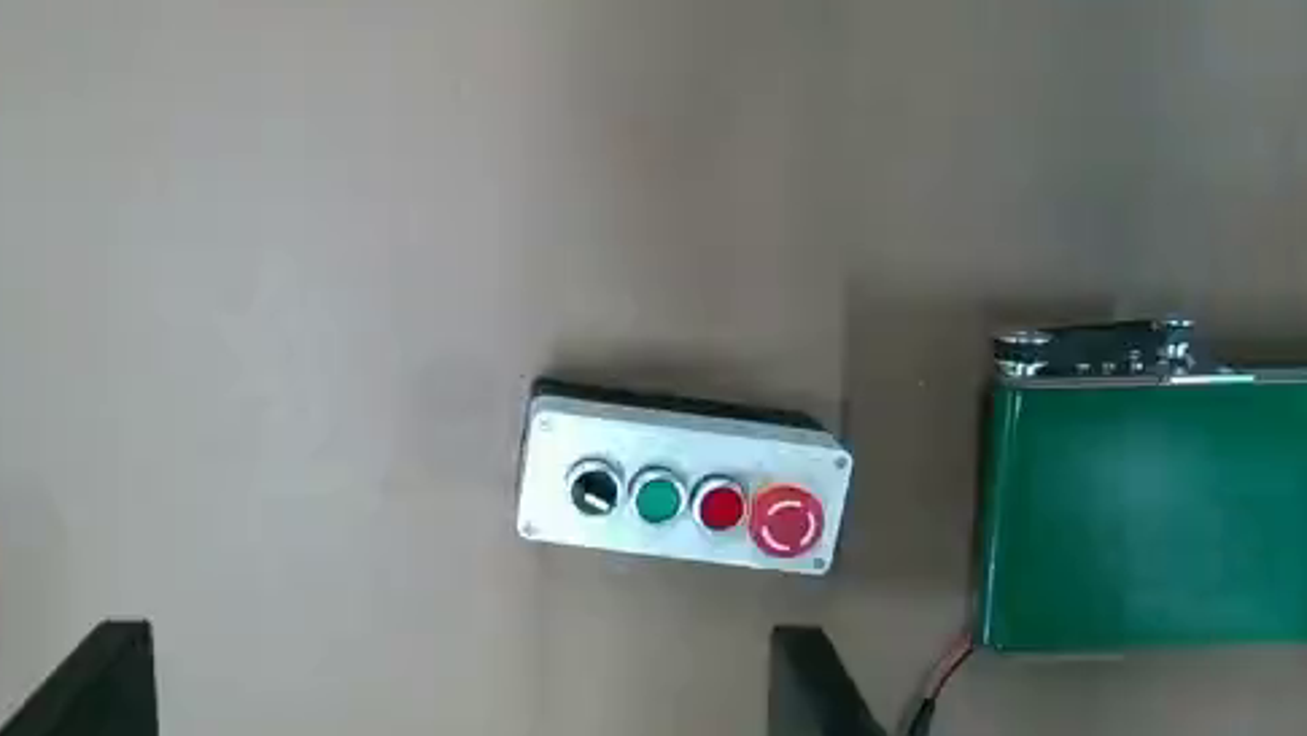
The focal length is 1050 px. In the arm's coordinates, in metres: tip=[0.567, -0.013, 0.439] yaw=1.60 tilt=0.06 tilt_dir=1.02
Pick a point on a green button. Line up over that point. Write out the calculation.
Green button: pixel (661, 497)
Going straight down, the gripper lands at: (483, 269)
Offset right in the picture ≈ 0.091 m
Offset up in the picture ≈ -0.111 m
Picture right, in the arm's axes = (cos(yaw), sin(yaw)) = (cos(1.60), sin(1.60)) = (-0.029, 1.000)
Picture up, in the arm's axes = (-sin(yaw), cos(yaw)) = (-1.000, -0.029)
Move = offset right * picture right + offset up * picture up = 0.091 * (-0.029, 1.000) + (-0.111) * (-1.000, -0.029) = (0.108, 0.094) m
Goal = tip + move = (0.567, -0.013) + (0.108, 0.094) = (0.675, 0.081) m
Length of the move = sqrt(0.108^2 + 0.094^2) = 0.143 m
Already lined up (within 0.02 m)? 0.143 >= 0.02, so no
